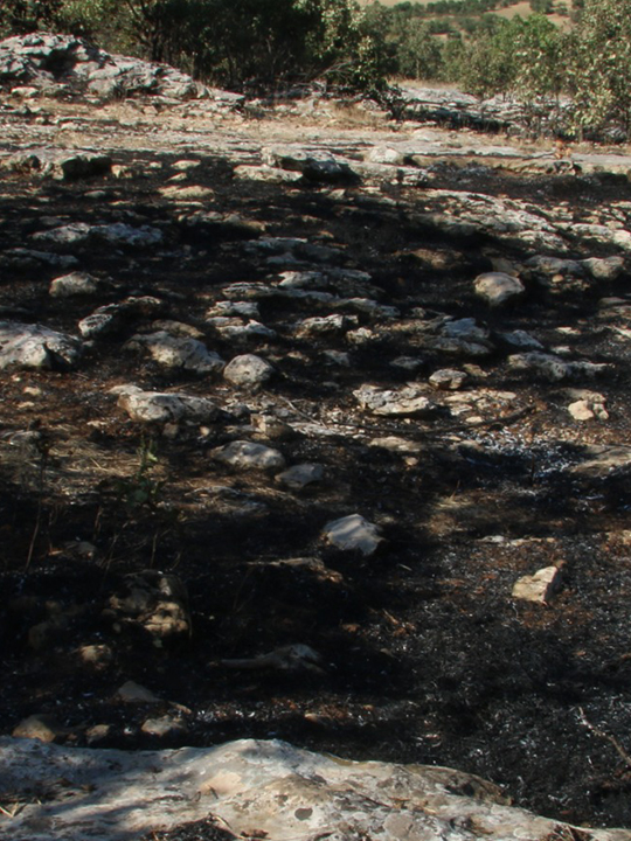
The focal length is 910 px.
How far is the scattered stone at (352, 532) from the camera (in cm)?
296.3
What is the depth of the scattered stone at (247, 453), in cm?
345.5
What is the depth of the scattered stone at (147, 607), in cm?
240.6
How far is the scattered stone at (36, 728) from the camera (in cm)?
198.0
